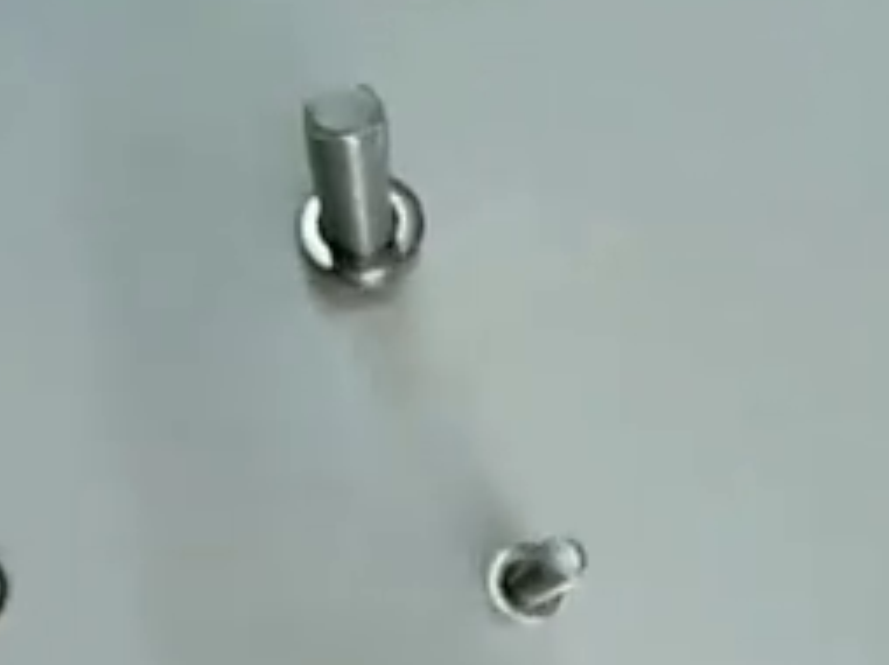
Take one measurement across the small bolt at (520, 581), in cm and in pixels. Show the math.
Physical span ≈ 2.6 cm
Edges: (484, 587), (581, 573)
Apparent span = sqrt((581 - 484)^2 + (587 - 573)^2) = 98 px
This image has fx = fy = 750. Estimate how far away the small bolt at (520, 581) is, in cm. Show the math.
Distance from the camera = focal length * physical span / apparent span = 750 * 2.6 / 98 = 19.9 cm
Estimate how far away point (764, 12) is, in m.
0.260
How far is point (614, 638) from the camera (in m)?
0.187
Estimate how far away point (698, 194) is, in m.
0.228
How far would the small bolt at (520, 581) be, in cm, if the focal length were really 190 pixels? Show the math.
Distance from the camera = focal length * physical span / apparent span = 190 * 2.6 / 98 = 5.0 cm
